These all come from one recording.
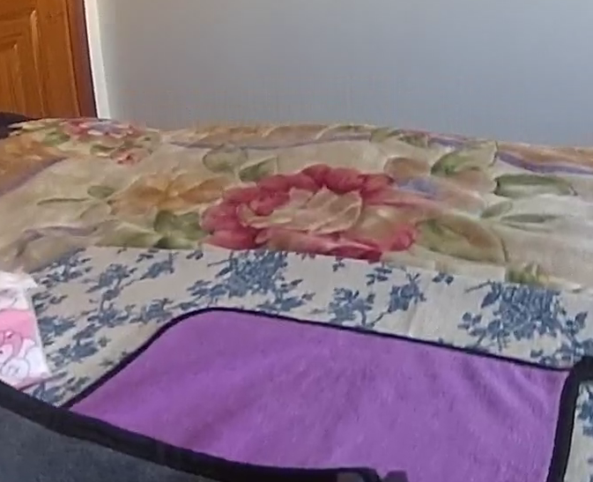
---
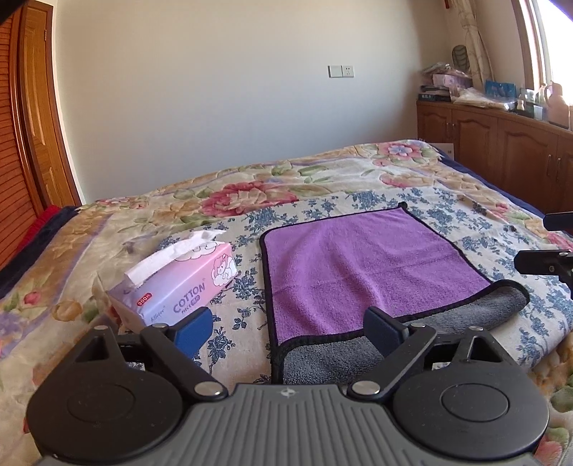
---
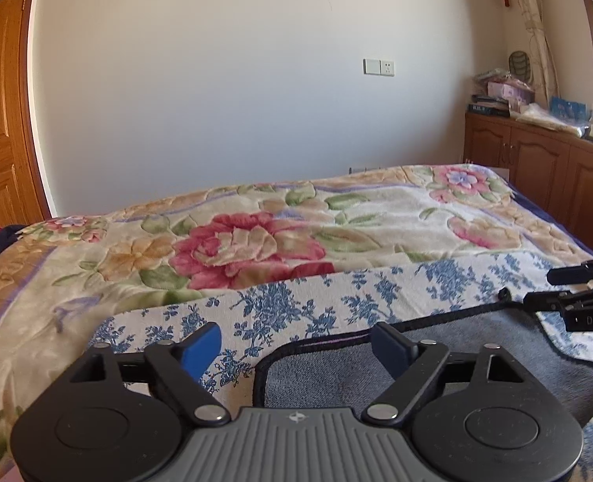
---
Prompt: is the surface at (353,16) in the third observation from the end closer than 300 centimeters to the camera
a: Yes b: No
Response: a

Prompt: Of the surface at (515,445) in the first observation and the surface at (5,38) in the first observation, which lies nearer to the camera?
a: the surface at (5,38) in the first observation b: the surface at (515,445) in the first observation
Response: b

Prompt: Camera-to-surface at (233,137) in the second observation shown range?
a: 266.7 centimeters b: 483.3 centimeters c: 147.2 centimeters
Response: c

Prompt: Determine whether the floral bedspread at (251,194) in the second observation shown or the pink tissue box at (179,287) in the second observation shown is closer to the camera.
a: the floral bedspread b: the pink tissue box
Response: b

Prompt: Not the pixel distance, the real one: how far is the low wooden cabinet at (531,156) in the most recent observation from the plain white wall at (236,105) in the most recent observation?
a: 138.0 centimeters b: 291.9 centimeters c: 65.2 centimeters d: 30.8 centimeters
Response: a

